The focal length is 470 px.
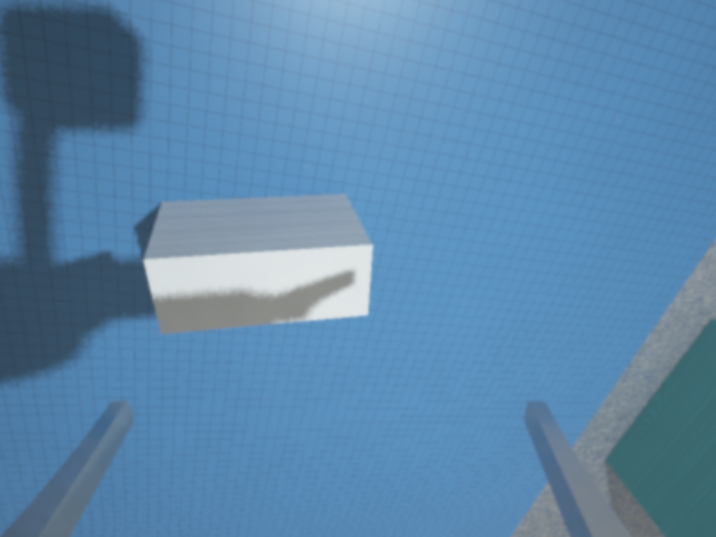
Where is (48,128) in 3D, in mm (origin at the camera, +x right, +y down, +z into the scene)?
(-145, -65, 222)

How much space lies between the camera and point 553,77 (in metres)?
0.27

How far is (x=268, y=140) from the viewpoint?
247 millimetres

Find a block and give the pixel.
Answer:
(257,262)

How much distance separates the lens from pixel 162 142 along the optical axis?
0.24 m

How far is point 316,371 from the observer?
1.100 ft

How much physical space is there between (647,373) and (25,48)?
6.523 ft

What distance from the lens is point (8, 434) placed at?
0.996 ft

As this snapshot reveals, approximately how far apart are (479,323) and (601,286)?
9.7 centimetres

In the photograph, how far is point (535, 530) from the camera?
2159 mm

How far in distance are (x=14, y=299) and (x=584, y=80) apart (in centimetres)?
34.1

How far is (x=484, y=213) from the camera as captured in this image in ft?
0.98

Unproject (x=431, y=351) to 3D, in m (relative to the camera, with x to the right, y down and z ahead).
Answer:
(0.056, 0.064, 0.350)

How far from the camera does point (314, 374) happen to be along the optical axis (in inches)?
13.24

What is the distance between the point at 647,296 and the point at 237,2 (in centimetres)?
35.1
